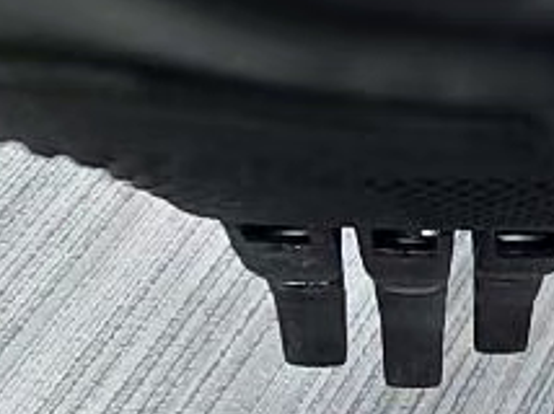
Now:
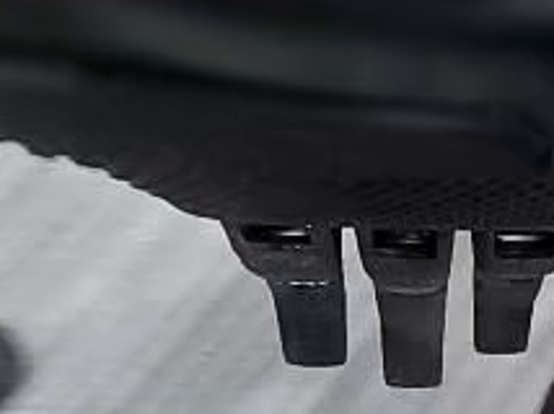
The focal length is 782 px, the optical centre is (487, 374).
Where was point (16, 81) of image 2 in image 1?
on the gripper
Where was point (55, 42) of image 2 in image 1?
on the gripper
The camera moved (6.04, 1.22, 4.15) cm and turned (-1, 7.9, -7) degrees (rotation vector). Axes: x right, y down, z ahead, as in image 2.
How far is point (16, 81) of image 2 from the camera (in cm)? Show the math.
In image 1: it moves with the camera, so can't triangulate
Depth ≈ 6.3 cm
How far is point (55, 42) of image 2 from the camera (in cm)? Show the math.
In image 1: it moves with the camera, so can't triangulate
Depth ≈ 5.9 cm
